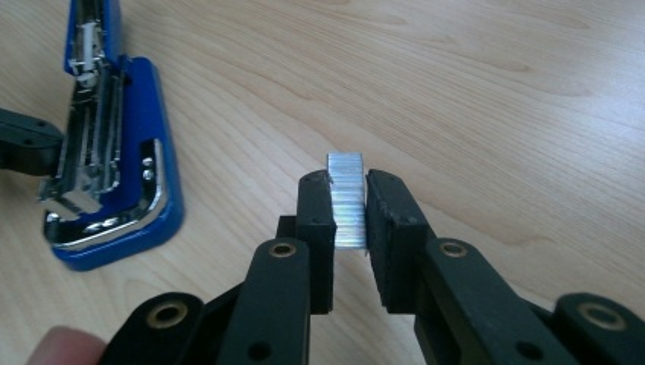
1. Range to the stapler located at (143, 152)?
16.1 centimeters
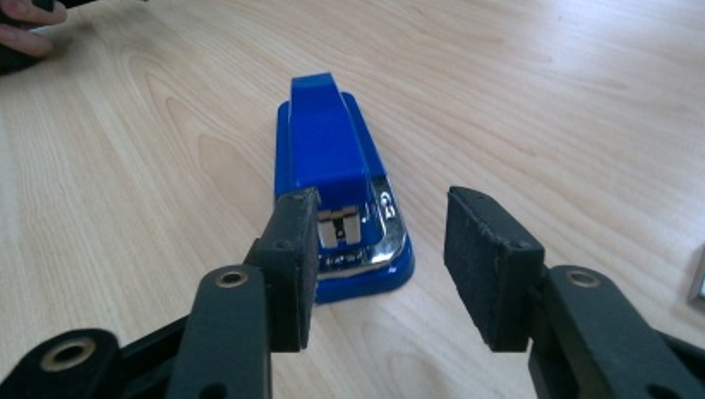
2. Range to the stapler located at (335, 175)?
11.2 centimeters
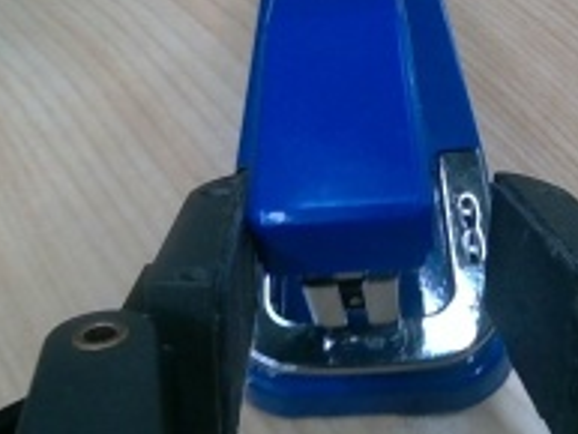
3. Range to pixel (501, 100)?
16.1 centimeters
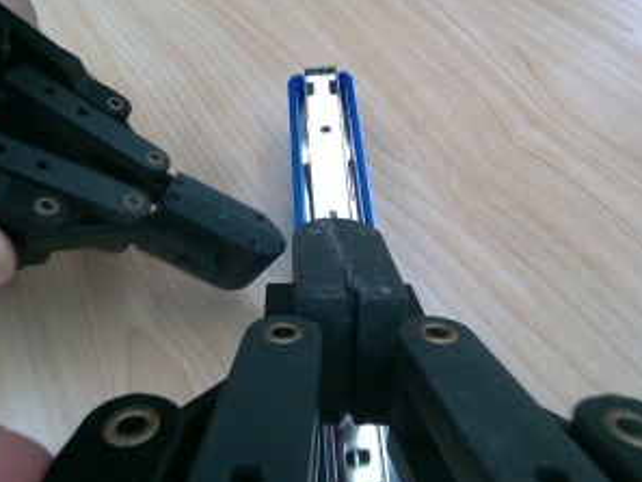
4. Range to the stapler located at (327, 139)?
16.2 centimeters
